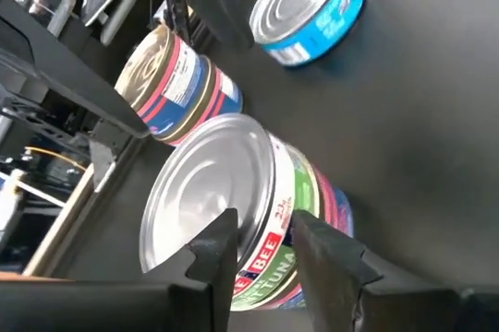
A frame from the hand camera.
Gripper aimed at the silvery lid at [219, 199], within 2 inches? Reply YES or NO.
YES
